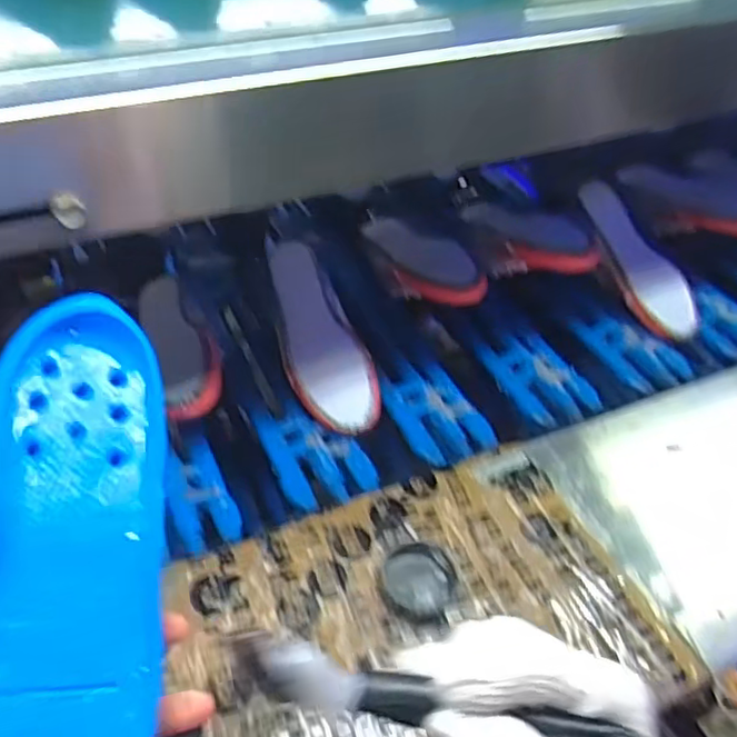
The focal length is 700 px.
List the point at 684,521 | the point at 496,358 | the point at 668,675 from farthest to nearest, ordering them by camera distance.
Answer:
the point at 684,521 > the point at 496,358 > the point at 668,675

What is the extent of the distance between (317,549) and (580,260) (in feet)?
1.457

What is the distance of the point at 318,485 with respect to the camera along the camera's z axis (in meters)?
0.673

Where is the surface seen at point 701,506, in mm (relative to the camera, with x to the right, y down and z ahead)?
(668, 275, 1468)

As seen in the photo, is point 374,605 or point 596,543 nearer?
point 374,605

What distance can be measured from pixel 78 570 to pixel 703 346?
873mm

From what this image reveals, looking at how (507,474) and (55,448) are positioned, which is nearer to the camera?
(55,448)

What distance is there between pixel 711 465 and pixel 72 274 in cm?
122.0

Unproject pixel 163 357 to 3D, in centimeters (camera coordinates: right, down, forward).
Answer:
(-19.4, -1.1, 64.6)

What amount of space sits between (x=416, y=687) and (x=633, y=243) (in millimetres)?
784

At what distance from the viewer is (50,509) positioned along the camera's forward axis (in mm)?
294

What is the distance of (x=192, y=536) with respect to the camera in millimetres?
611

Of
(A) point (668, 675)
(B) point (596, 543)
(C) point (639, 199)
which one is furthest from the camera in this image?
(C) point (639, 199)

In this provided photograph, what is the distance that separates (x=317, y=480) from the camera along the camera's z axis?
0.675 meters

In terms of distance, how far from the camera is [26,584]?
0.917ft

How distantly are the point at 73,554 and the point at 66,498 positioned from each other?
24 millimetres

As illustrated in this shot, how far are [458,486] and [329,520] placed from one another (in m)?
0.127

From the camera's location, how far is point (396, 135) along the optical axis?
101.6cm

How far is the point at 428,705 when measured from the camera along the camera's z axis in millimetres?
271

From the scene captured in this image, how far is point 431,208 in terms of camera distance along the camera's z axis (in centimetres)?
105.6

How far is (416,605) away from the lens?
1.862 ft

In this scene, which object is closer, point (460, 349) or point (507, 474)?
point (507, 474)

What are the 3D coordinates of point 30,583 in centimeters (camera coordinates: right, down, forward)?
(-13.9, 8.8, 28.0)
